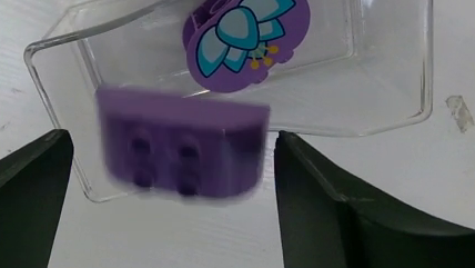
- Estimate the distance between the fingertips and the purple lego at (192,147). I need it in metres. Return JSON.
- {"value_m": 0.014}
